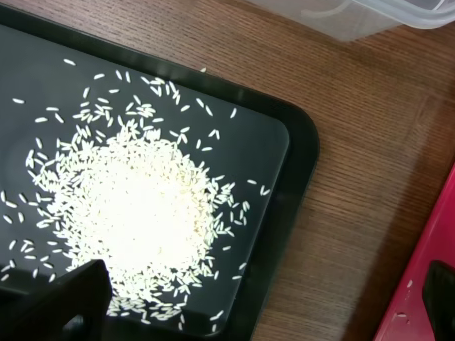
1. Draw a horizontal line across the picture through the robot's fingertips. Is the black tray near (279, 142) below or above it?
above
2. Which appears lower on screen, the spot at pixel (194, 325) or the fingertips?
the spot at pixel (194, 325)
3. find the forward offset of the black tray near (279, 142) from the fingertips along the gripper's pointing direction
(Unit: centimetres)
12.7
